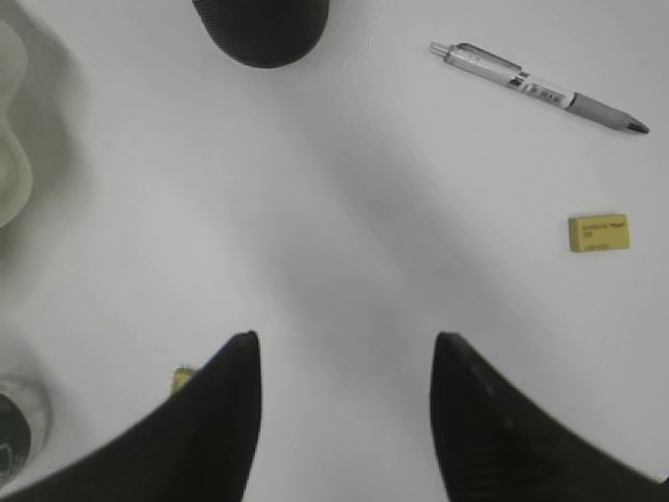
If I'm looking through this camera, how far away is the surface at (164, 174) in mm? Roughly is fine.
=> 312 mm
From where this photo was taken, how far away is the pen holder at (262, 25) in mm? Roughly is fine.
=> 257 mm
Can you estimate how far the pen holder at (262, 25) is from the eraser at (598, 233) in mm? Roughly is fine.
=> 230 mm
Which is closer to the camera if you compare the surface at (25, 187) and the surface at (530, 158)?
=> The surface at (25, 187)
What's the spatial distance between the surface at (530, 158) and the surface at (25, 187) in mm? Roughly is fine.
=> 286 mm
